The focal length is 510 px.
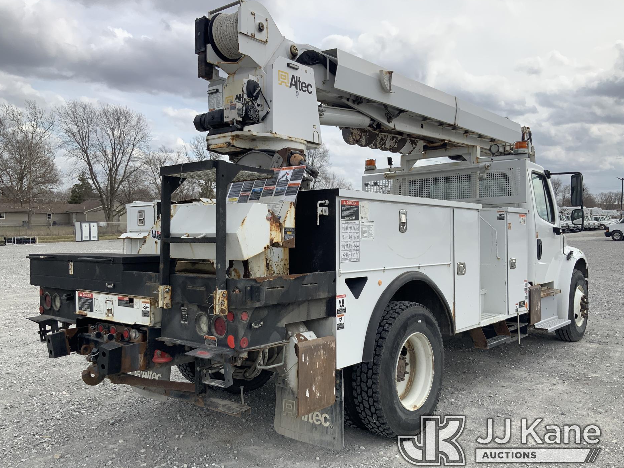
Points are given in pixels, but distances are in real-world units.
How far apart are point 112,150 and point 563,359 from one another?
55.6 m

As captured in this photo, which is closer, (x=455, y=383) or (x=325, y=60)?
(x=325, y=60)

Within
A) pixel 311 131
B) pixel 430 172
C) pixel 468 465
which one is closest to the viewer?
pixel 468 465

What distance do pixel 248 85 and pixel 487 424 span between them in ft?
11.6

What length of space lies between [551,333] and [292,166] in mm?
5962

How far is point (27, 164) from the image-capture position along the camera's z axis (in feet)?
167

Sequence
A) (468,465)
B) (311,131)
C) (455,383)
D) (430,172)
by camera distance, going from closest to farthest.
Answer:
(468,465), (311,131), (455,383), (430,172)

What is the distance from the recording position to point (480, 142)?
734 centimetres

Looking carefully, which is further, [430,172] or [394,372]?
[430,172]

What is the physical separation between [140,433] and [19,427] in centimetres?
109

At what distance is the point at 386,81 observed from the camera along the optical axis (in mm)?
5238

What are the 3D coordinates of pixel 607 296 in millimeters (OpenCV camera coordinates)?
(6740, 1428, 11582)

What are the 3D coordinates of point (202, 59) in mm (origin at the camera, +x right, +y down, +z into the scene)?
(-937, -1487, 4339)

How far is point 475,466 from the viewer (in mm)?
3703

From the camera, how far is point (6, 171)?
173ft

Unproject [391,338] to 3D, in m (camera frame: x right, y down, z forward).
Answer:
(0.61, 0.80, 3.89)

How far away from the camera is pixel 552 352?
6971mm

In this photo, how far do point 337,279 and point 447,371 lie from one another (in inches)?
125

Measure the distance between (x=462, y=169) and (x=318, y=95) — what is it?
2.79 metres

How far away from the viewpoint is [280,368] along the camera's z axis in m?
3.37

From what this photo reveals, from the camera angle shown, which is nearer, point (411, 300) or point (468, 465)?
point (468, 465)

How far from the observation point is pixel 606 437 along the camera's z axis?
417cm

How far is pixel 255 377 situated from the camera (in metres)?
4.84
